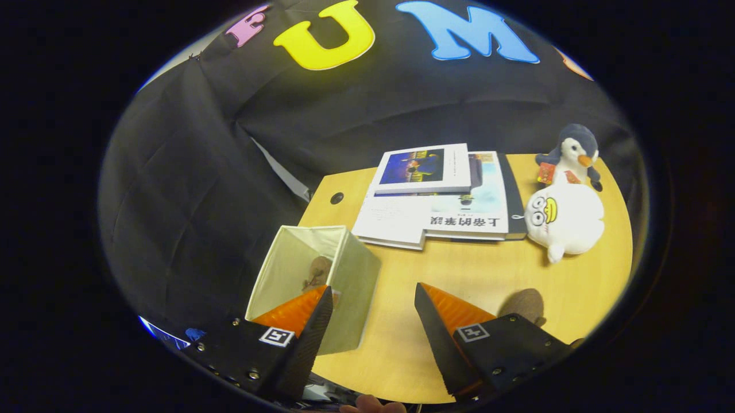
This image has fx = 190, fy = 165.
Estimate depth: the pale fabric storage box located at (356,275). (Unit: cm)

Roughly 31.5 cm

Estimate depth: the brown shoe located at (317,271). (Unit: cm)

Roughly 41.4 cm

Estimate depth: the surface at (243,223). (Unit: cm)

Roughly 76.7 cm

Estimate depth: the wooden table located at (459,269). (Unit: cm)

Roughly 33.4 cm

